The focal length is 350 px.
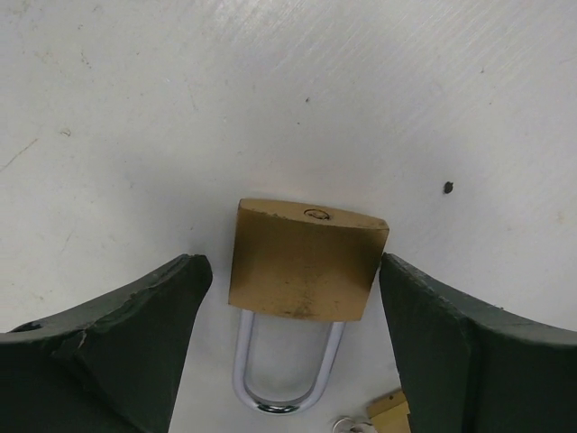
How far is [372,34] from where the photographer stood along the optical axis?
0.378ft

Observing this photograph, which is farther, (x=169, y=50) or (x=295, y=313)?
(x=295, y=313)

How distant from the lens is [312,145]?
130 mm

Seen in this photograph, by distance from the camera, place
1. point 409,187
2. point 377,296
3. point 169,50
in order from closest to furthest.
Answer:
1. point 169,50
2. point 409,187
3. point 377,296

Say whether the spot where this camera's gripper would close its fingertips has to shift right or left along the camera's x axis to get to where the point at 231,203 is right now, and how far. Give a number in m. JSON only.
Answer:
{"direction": "left", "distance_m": 0.023}

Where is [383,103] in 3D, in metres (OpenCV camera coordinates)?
(0.033, -0.041, 0.124)

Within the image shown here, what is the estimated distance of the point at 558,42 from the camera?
4.59 inches

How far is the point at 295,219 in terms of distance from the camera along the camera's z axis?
125 millimetres

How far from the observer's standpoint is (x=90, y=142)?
0.129 m

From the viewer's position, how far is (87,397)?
68mm

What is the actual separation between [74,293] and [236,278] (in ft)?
0.257

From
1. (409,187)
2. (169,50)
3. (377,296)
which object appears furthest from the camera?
(377,296)

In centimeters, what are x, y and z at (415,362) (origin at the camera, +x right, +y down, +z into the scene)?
(3.8, 4.3, 10.6)

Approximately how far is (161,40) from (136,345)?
0.311 ft

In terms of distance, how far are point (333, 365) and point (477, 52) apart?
0.147 meters

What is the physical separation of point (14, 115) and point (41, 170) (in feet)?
0.068

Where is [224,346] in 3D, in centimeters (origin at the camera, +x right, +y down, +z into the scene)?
(-3.1, 6.1, 17.0)

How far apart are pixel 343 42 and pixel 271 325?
0.396ft

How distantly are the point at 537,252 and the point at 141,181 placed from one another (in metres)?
0.166

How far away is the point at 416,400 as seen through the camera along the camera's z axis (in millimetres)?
105

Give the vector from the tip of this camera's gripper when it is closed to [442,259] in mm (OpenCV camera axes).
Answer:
(65, -1, 1)

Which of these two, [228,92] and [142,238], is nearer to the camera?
[228,92]

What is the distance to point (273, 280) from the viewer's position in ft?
0.442

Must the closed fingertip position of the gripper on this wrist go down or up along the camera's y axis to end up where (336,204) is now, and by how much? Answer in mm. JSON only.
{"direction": "up", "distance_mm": 24}

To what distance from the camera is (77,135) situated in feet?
0.420

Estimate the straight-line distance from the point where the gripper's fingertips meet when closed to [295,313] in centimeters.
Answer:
2.1

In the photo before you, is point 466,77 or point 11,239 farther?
point 11,239
